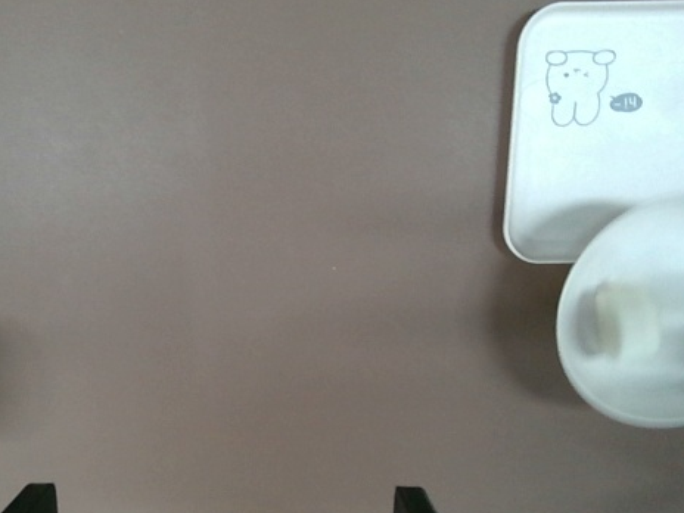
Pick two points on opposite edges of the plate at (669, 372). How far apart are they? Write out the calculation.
Real size: about 20.7 cm
Edge pixels: (641, 207), (641, 426)
Size in the image = 426 - 207 = 219 px
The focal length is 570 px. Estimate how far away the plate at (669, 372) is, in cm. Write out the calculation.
Distance = focal length * real size / size in the image = 570 * 20.7 / 219 = 53.9 cm
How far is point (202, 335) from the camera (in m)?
0.554
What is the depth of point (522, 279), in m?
0.537
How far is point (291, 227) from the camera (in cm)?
52.9
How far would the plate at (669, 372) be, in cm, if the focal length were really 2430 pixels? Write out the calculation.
Distance = focal length * real size / size in the image = 2430 * 20.7 / 219 = 229.7 cm
